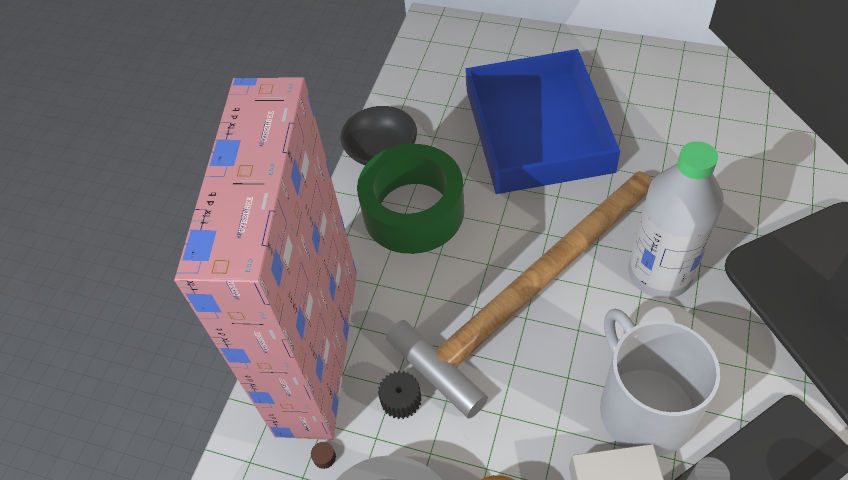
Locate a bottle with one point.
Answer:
[677, 223]

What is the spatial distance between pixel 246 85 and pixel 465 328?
0.305 metres

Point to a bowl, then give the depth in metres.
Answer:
(376, 132), 0.917 metres

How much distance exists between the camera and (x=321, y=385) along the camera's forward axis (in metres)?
0.662

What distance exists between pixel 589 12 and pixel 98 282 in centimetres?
129.3

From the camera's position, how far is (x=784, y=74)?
711 mm

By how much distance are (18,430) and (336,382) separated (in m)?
1.166

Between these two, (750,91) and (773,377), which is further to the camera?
(750,91)

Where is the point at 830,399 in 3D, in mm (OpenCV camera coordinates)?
(359, 141, 694)

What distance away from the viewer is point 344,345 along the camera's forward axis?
0.756 metres

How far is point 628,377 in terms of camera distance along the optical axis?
723mm

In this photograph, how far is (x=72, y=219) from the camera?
1887 mm

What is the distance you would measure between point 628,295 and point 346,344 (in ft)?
0.924

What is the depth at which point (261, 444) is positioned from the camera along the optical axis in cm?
71.7

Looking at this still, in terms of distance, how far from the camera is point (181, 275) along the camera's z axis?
19.41 inches

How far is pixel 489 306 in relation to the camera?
0.753 meters

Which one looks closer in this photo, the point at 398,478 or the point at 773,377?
the point at 398,478

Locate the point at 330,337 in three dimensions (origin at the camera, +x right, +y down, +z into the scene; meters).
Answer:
(-0.082, 0.086, 0.693)

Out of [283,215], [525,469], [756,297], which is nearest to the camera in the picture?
[283,215]
